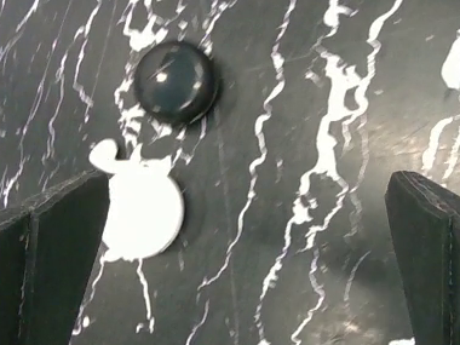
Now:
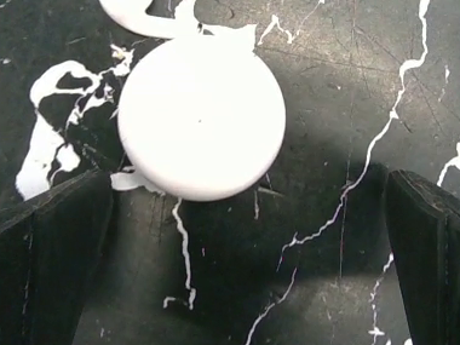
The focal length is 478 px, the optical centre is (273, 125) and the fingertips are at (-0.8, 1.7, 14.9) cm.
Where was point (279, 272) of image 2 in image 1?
[198, 304]
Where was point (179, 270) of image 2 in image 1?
[143, 307]
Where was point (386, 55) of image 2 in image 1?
[242, 158]
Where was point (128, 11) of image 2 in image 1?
[104, 160]
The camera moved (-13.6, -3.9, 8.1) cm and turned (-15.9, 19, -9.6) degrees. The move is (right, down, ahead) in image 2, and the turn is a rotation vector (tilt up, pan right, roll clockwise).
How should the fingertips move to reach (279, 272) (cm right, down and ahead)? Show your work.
In image 1: (198, 304)
Lens distortion: small
With the camera's turn undone = (198, 304) rotated by (15.9, -19, 9.6) degrees = (9, 146)
Parallax in x = 9 - 279 = -270 px
Pixels from centre = 9 - 273 = -264 px
Depth = (focal length × move right - pixels from centre × move ahead) / parallax = (478 × (-13.6) - (-264) × 8.1) / (-270) = (-6500.8 - (-2138.4)) / (-270) = -4362.4 / (-270) = 16.2 cm
Right of the camera = (x - centre x) × depth / focal length = (279 - 273) × 16.2 / 478 = 0.2 cm
Down from the camera = (y - centre y) × depth / focal length = (272 - 125) × 16.2 / 478 = 5.0 cm
Offset = (right, down, depth) - fingertips = (0.2, 5.0, 16.2) - (-0.8, 1.7, 14.9) = (1.0, 3.3, 1.3) cm
If I closed now, would that point be between the fingertips? no
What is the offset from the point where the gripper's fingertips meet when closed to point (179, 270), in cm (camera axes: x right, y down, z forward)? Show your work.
In image 1: (143, 307)
Lens distortion: small
With the camera's turn undone = (143, 307) rotated by (15.9, -19, 9.6) degrees = (-59, 143)
Parallax in x = -59 - 179 = -238 px
Pixels from centre = -59 - 273 = -332 px
Depth = (focal length × move right - pixels from centre × move ahead) / parallax = (478 × (-13.6) - (-332) × 8.1) / (-238) = (-6500.8 - (-2689.2)) / (-238) = -3811.6 / (-238) = 16.0 cm
Right of the camera = (x - centre x) × depth / focal length = (179 - 273) × 16.0 / 478 = -3.1 cm
Down from the camera = (y - centre y) × depth / focal length = (270 - 125) × 16.0 / 478 = 4.9 cm
Offset = (right, down, depth) - fingertips = (-3.1, 4.9, 16.0) - (-0.8, 1.7, 14.9) = (-2.3, 3.2, 1.1) cm
If I closed now, would that point be between the fingertips? no
